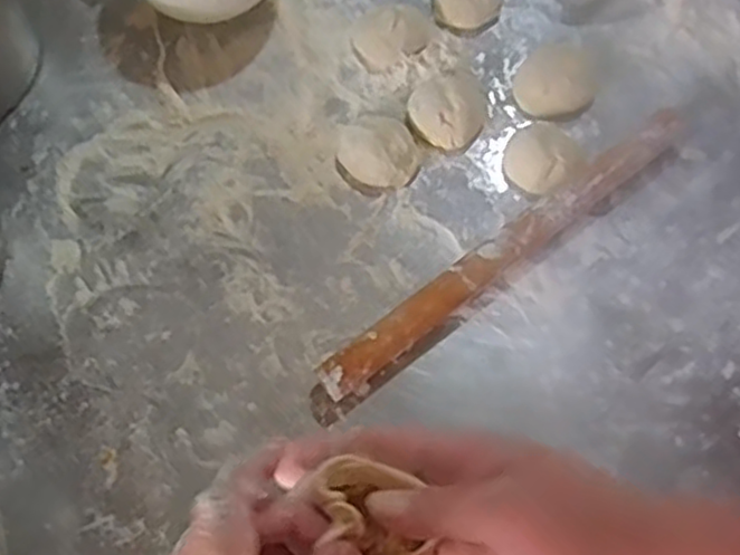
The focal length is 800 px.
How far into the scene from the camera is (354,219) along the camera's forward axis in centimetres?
69.0

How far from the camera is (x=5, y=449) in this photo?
0.619 metres

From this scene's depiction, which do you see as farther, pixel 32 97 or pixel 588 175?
pixel 32 97

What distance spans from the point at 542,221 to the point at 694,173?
0.496 ft

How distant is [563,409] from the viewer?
2.019ft

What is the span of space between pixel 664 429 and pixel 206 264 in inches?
15.30

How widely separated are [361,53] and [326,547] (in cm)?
53.0

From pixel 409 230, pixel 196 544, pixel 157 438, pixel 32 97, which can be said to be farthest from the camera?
pixel 32 97

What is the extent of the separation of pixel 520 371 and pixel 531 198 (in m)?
0.154

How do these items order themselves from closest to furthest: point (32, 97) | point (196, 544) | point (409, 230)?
point (196, 544), point (409, 230), point (32, 97)

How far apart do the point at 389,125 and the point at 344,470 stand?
0.412m

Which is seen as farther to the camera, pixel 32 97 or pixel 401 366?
pixel 32 97

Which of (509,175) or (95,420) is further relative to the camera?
(509,175)

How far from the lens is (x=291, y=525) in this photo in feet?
1.061

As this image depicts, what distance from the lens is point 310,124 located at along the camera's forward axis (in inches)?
28.65

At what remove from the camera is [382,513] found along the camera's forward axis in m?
0.314

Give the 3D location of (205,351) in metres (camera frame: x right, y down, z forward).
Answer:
(-0.134, 0.060, 0.647)

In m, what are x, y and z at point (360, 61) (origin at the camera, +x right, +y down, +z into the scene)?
(-0.009, -0.199, 0.751)

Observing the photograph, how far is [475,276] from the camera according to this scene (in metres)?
0.636

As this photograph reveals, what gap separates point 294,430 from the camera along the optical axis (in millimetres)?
615

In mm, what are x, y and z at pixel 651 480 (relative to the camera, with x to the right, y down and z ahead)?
(207, 150, 591)

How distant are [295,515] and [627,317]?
0.404 m

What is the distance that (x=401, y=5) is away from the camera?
2.470 ft
